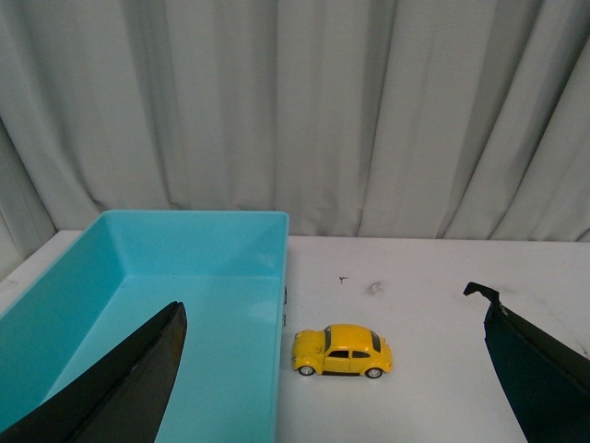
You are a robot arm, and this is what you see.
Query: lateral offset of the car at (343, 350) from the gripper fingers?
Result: 40 millimeters to the right
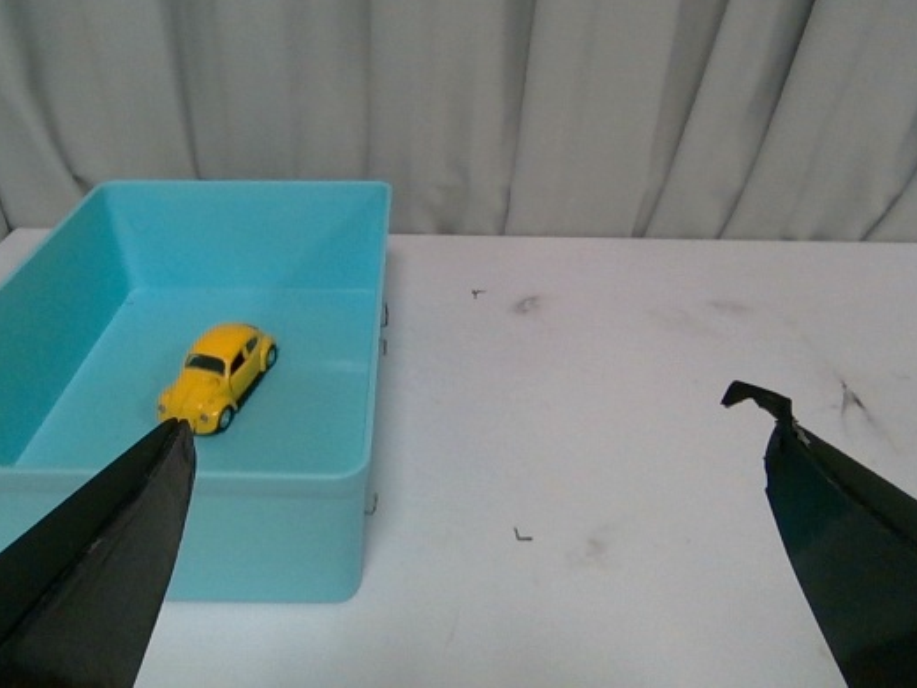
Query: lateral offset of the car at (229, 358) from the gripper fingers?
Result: 120 millimeters to the left
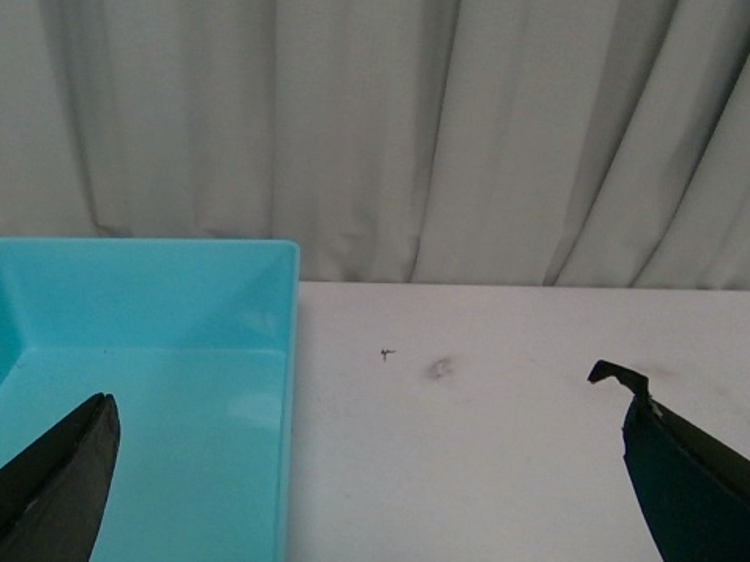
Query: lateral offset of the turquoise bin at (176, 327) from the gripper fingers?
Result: 111 millimeters to the left
